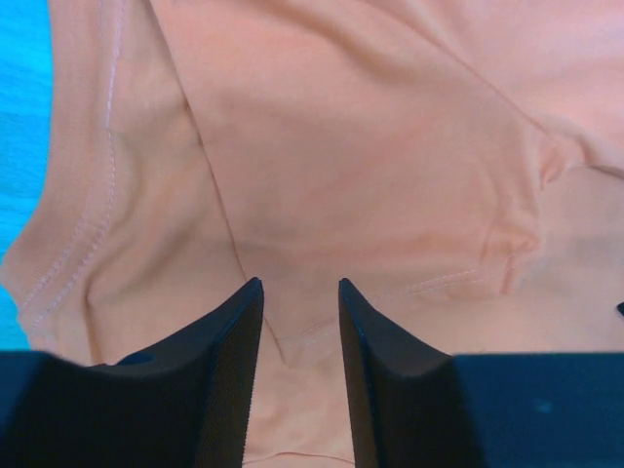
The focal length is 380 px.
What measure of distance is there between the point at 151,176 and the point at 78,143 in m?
0.031

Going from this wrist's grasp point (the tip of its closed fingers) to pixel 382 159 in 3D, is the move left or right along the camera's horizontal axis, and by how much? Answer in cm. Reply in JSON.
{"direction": "right", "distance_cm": 3.9}

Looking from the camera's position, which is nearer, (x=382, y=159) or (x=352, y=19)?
(x=352, y=19)

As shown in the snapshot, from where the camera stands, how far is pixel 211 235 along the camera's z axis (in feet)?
0.590

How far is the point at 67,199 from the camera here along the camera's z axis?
0.161 meters

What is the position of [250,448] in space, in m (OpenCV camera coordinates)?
(-0.037, 0.119, 0.216)

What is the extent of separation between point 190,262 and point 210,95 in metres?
0.076

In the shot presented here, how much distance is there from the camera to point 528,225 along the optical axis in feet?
0.717

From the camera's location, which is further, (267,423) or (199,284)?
(267,423)

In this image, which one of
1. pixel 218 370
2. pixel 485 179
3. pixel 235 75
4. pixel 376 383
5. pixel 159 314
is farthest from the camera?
pixel 485 179

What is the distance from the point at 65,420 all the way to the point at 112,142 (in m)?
0.148

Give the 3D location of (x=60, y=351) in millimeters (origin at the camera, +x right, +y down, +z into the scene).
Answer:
(-119, 52, 176)

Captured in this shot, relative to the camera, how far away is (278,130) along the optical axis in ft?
0.571

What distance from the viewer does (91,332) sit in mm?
179

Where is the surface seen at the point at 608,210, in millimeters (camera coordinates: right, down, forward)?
(178, -18, 229)

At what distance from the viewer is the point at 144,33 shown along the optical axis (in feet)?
0.499

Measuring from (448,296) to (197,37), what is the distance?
0.595ft

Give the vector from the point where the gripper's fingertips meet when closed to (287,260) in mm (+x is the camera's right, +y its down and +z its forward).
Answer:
(-8, -6, 43)

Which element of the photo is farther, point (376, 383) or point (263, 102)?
point (263, 102)

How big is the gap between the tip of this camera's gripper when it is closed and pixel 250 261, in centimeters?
4.7

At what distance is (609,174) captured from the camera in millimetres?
222

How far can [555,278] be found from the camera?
23.3 cm

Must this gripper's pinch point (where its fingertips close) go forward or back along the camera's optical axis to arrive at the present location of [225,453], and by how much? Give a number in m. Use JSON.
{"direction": "back", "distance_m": 0.061}

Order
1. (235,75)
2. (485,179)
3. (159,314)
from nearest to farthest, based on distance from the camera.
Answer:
(235,75)
(159,314)
(485,179)

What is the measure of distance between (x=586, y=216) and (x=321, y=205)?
164 millimetres

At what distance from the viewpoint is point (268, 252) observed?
0.189 m

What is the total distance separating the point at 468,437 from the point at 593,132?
0.791 feet
